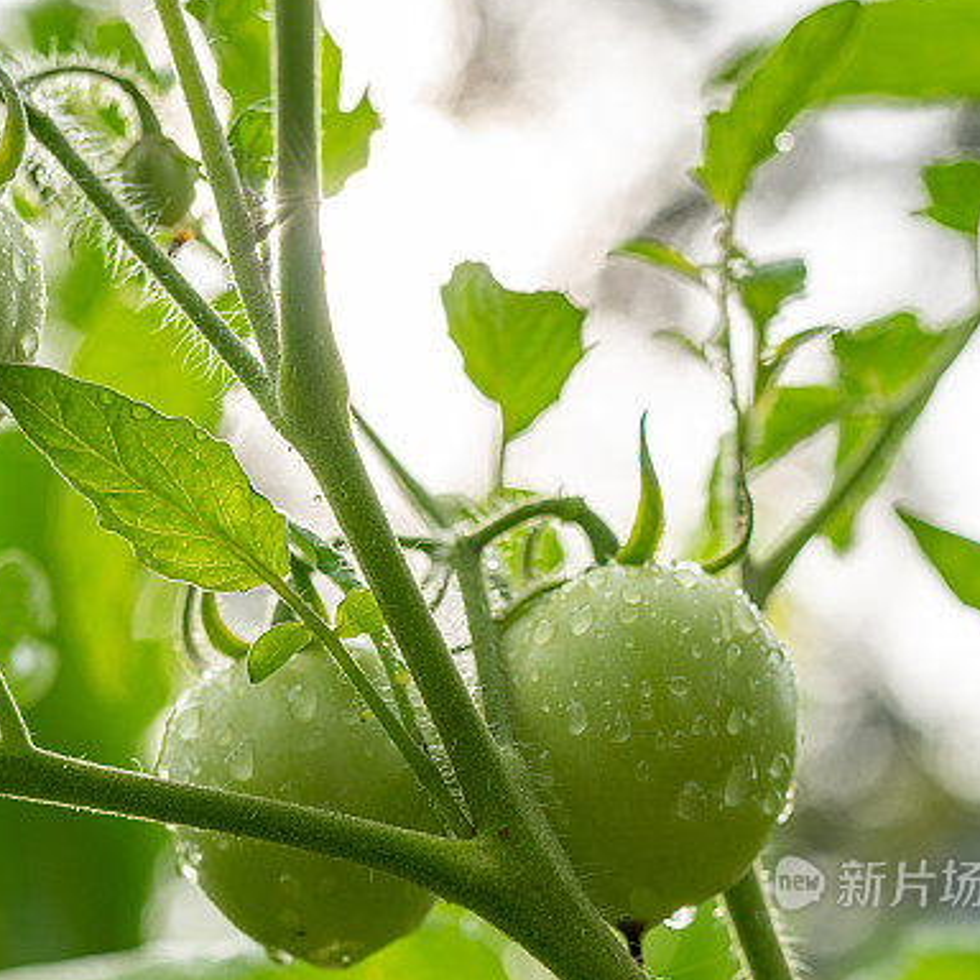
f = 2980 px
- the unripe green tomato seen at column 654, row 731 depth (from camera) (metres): 0.398
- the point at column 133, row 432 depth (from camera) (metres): 0.365
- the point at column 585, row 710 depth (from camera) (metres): 0.396
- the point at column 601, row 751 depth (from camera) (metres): 0.396
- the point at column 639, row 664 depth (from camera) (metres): 0.397
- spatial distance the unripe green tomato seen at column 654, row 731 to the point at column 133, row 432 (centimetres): 8.1
